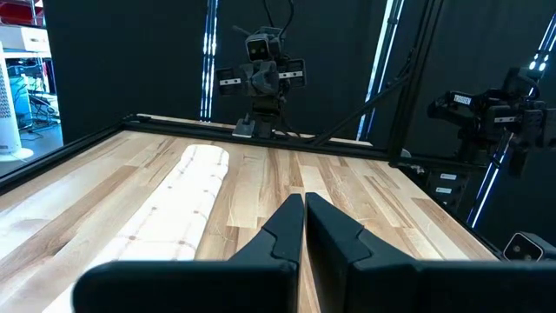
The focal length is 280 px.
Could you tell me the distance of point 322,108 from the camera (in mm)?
1175

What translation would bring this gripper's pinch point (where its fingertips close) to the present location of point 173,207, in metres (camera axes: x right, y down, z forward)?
(-0.167, 0.051, 0.301)

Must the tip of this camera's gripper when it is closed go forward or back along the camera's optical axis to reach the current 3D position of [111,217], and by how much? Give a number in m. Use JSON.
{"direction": "forward", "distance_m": 0.267}

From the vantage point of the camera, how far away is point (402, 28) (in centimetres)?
106.6

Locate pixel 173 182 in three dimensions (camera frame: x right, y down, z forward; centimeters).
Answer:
(-18.1, 3.9, 47.5)

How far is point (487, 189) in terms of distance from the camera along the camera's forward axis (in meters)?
1.313

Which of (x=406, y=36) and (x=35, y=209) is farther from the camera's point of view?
(x=406, y=36)

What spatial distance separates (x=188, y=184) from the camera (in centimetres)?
47.3

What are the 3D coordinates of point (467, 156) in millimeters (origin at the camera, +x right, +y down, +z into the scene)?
(558, -7, 831)

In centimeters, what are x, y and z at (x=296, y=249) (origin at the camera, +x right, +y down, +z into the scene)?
(0.4, 2.0, 6.3)

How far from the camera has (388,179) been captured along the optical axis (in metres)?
0.666

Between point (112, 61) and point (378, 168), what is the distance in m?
1.139

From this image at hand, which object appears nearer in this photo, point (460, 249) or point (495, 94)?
point (460, 249)

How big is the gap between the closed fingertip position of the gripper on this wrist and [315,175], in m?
0.517

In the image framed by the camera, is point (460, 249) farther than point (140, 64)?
No

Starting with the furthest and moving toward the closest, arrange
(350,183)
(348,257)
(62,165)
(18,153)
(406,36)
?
(18,153), (406,36), (350,183), (62,165), (348,257)

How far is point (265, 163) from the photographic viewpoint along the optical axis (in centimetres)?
64.2

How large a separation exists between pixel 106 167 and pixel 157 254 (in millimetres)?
270

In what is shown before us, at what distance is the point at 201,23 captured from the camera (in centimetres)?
110.1

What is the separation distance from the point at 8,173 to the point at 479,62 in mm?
1403

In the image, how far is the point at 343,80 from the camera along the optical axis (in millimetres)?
1136

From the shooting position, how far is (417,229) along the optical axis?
465 mm

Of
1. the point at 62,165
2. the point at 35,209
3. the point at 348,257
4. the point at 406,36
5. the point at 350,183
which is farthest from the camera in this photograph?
the point at 406,36

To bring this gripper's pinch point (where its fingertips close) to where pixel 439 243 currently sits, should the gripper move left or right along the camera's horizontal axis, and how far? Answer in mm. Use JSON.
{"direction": "right", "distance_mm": 237}

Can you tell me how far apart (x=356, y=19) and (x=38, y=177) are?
1.077m

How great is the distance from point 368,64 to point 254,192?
0.849m

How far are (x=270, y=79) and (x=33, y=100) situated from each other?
11.767 feet
